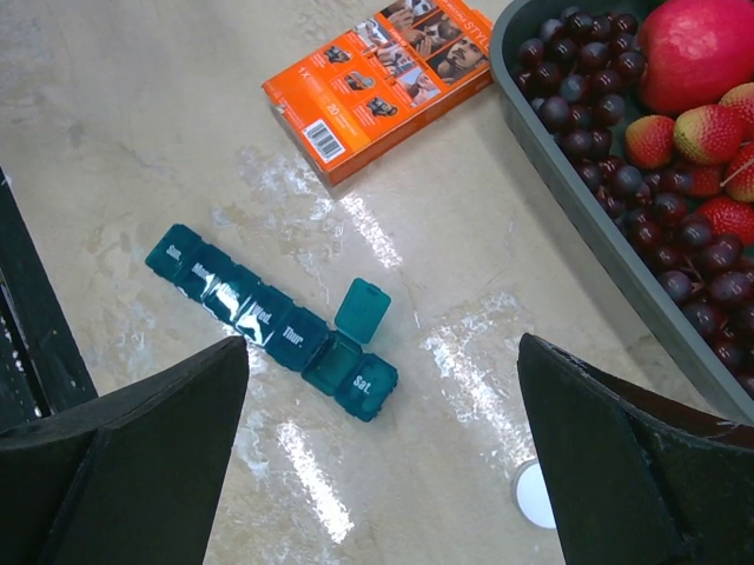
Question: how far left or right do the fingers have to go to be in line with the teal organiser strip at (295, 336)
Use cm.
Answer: 6.0 to the left

